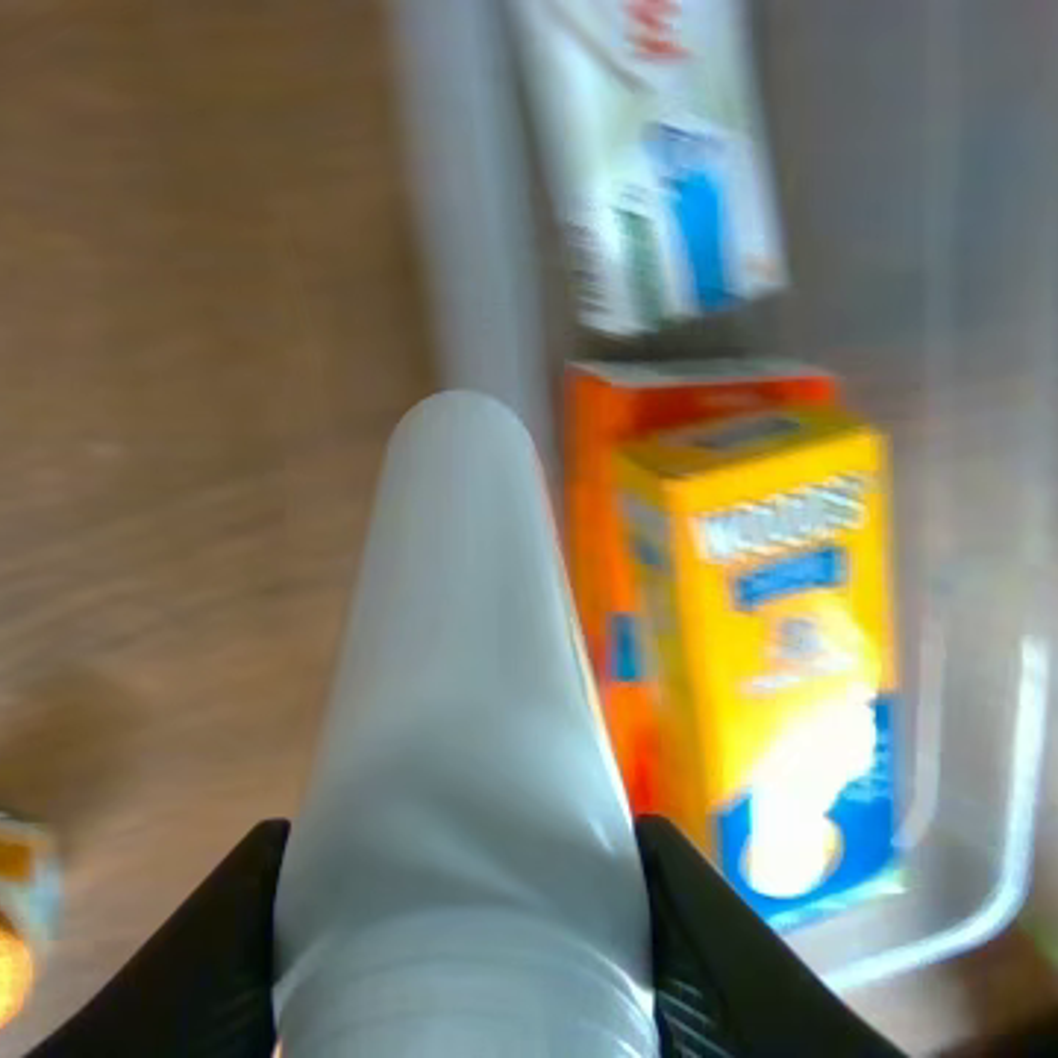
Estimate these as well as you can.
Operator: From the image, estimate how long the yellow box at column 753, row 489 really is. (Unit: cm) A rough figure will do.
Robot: 14 centimeters
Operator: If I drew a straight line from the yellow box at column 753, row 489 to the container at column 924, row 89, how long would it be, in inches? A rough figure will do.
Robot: 7 inches
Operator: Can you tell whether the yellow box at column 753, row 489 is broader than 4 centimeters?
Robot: yes
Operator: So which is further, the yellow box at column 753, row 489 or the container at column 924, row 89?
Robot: the container
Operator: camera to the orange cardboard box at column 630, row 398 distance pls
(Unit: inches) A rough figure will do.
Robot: 10 inches
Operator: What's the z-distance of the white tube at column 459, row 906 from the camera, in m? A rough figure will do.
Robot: 0.07 meters
